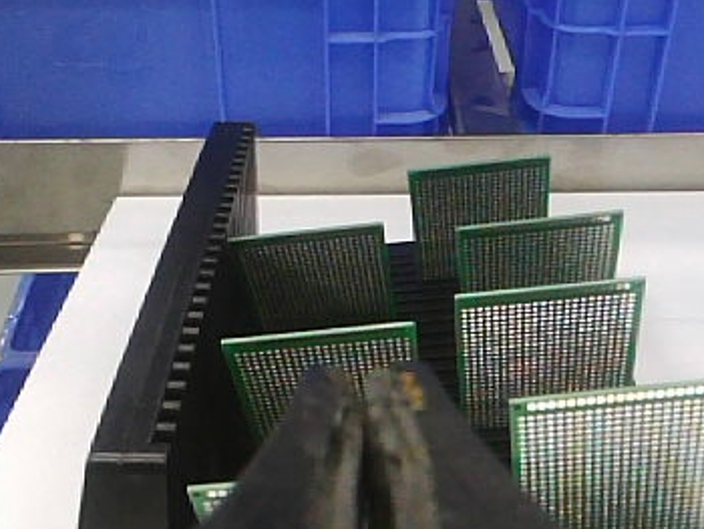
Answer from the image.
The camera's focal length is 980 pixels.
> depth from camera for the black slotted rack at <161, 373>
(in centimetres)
The depth is 28.5 cm.
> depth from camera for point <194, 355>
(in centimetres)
The depth is 29.9 cm.
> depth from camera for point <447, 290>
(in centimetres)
The depth is 45.1 cm.
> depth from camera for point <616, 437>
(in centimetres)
The depth is 27.5 cm.
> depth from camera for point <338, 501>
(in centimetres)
The depth is 9.3 cm.
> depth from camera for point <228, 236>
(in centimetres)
The depth is 37.8 cm.
